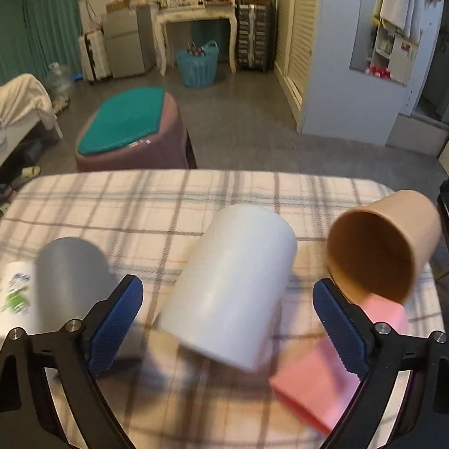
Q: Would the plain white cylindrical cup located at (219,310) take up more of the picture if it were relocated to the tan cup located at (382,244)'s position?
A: no
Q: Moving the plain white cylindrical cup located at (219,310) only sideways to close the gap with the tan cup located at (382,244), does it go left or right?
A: right
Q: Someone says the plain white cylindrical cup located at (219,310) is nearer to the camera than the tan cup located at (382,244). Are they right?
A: yes
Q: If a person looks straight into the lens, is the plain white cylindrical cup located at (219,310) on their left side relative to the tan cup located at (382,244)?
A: no
